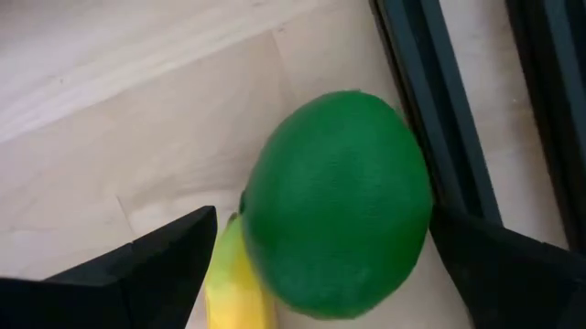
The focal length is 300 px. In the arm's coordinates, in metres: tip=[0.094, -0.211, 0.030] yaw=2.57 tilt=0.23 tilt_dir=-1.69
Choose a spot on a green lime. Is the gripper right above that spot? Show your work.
Green lime: at (338, 203)
Spot straight below the gripper: (322, 216)
Gap right in the image: about 0.004 m
Gap up in the image: about 0.010 m
Image right, in the arm's axes = (cos(yaw), sin(yaw)) = (cos(2.57), sin(2.57)) = (-0.841, 0.541)
Image up, in the arm's axes = (-sin(yaw), cos(yaw)) = (-0.541, -0.841)
Move = gap right * image right + gap up * image up = 0.004 * (-0.841, 0.541) + 0.010 * (-0.541, -0.841) = (-0.009, -0.006) m
Goal = tip + move = (0.094, -0.211) + (-0.009, -0.006) = (0.085, -0.217) m
Distance to move = sqrt((-0.009)^2 + (-0.006)^2) = 0.011 m
Lined up (within 0.02 m)? 0.011 < 0.02, so yes
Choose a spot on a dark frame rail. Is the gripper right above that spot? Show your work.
Dark frame rail: at (439, 109)
Spot straight below the gripper: (322, 216)
Gap right in the image: about 0.046 m
Gap up in the image: about 0.039 m
Image right, in the arm's axes = (cos(yaw), sin(yaw)) = (cos(2.57), sin(2.57)) = (-0.841, 0.541)
Image up, in the arm's axes = (-sin(yaw), cos(yaw)) = (-0.541, -0.841)
Move = gap right * image right + gap up * image up = 0.046 * (-0.841, 0.541) + 0.039 * (-0.541, -0.841) = (-0.060, -0.008) m
Goal = tip + move = (0.094, -0.211) + (-0.060, -0.008) = (0.034, -0.219) m
Distance to move = sqrt((-0.060)^2 + (-0.008)^2) = 0.061 m
Lined up (within 0.02 m)? 0.061 >= 0.02, so no
